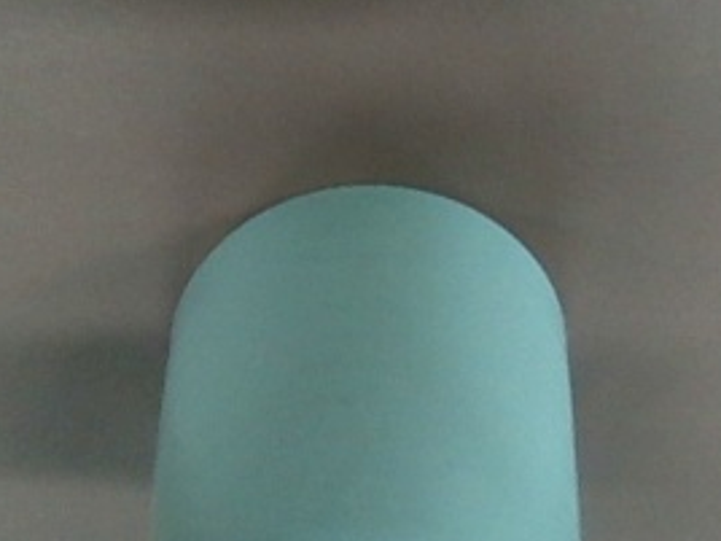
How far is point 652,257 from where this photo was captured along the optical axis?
0.188 metres

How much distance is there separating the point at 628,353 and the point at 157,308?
89 millimetres

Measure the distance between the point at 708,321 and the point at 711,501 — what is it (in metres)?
0.044

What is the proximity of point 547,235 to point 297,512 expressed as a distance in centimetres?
8.3

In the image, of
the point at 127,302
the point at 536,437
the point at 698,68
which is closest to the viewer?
the point at 536,437

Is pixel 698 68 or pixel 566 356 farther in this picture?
pixel 566 356

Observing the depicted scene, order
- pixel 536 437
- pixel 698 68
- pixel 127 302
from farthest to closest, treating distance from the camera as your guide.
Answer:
pixel 127 302, pixel 698 68, pixel 536 437

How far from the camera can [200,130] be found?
0.177 meters

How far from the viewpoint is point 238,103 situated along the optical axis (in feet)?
0.573

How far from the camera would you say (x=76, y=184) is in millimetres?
181

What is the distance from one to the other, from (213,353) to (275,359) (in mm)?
14

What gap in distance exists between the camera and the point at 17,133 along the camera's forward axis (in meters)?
0.177

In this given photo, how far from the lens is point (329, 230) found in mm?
174

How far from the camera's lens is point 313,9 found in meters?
0.167

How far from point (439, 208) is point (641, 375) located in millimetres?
55

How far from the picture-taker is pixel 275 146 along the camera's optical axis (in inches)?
7.03

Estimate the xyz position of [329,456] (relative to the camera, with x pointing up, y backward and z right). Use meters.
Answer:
(-0.023, -0.130, -0.004)

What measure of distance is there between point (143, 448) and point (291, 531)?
94mm

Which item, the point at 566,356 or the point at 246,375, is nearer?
the point at 246,375

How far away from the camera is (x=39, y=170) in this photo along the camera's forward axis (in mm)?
180

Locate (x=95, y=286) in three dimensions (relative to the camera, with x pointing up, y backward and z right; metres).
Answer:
(-0.003, -0.191, -0.048)

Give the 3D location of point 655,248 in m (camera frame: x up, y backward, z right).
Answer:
(0.004, -0.187, 0.053)
